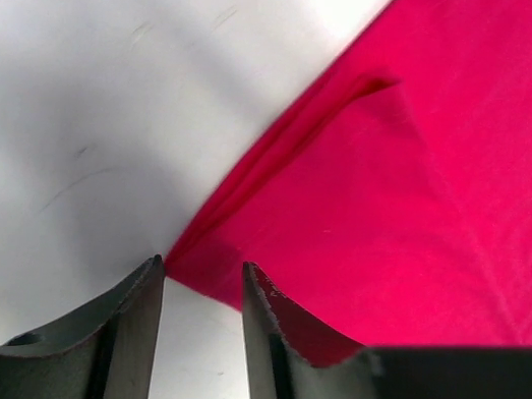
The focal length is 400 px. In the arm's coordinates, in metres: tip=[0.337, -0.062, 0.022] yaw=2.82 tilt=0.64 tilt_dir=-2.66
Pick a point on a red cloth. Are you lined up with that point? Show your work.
Red cloth: at (387, 203)
Where the gripper would land if lowered straight down: (188, 254)
Offset right in the image ≈ 0.105 m
Offset up in the image ≈ 0.005 m
Image right, in the arm's axes = (cos(yaw), sin(yaw)) = (cos(2.82), sin(2.82)) = (-0.949, 0.316)
Image up, in the arm's axes = (-sin(yaw), cos(yaw)) = (-0.316, -0.949)
Move = offset right * image right + offset up * image up = 0.105 * (-0.949, 0.316) + 0.005 * (-0.316, -0.949) = (-0.101, 0.028) m
Goal = tip + move = (0.337, -0.062) + (-0.101, 0.028) = (0.236, -0.034) m
Length of the move = sqrt((-0.101)^2 + 0.028^2) = 0.105 m
Lined up (within 0.02 m)? 0.105 >= 0.02, so no
